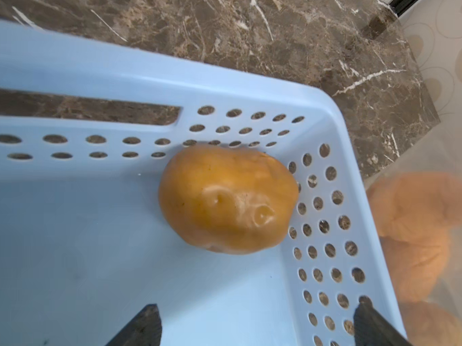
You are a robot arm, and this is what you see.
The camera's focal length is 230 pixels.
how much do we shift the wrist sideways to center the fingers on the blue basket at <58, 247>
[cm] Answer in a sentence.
Taken left-right from the claw, the blue basket at <58, 247> is located 10.2 cm left.
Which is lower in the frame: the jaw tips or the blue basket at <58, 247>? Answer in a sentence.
In the frame, the jaw tips appear lower than the blue basket at <58, 247>.
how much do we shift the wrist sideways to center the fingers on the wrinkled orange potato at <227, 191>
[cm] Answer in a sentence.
Taken left-right from the claw, the wrinkled orange potato at <227, 191> is located 1.6 cm left.
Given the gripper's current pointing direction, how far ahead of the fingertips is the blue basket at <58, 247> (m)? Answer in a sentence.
The blue basket at <58, 247> lies ahead of the gripper tips, along the gripper axis, by 0.029 m.
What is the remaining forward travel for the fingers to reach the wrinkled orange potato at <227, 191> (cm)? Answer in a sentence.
The forward offset of the wrinkled orange potato at <227, 191> from the gripper's fingertips along the gripper's axis is 4.3 cm.
